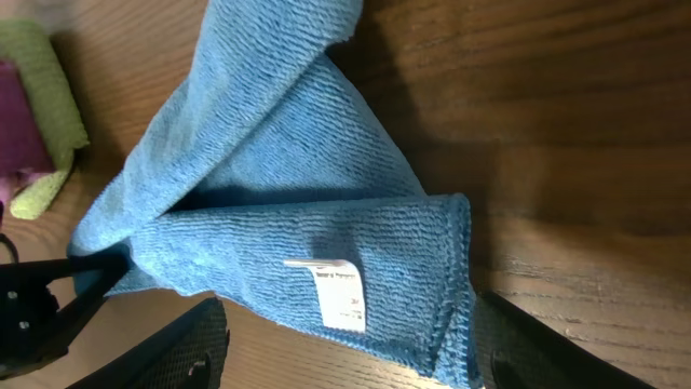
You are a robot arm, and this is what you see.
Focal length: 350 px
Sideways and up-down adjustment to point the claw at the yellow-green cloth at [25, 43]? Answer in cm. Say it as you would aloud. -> twenty-seven centimetres to the left; six centimetres up
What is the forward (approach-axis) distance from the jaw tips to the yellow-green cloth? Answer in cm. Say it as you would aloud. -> twenty-five centimetres
